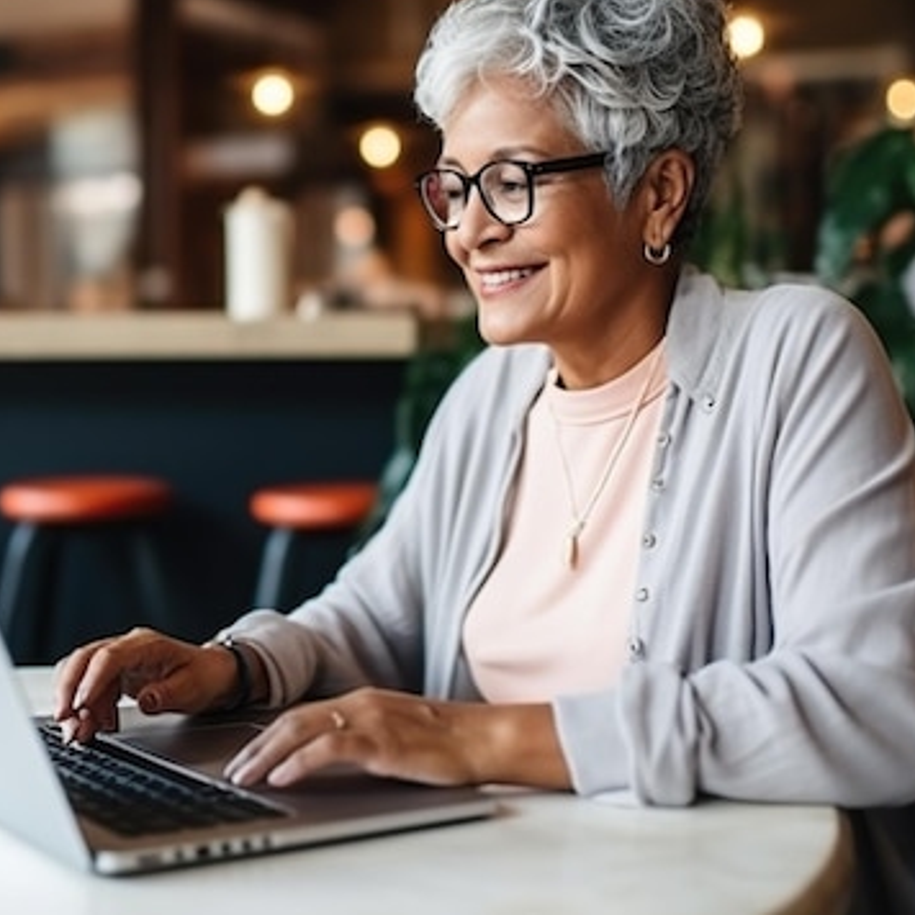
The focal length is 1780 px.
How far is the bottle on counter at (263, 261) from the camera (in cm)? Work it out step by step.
Endpoints: (258, 187), (258, 319)
Actual size ≈ 28.5 cm
Size in pixels = 319 - 187 = 132 px
Depth = focal length * actual size / size in pixels = 1780 * 28.5 / 132 = 384.3 cm
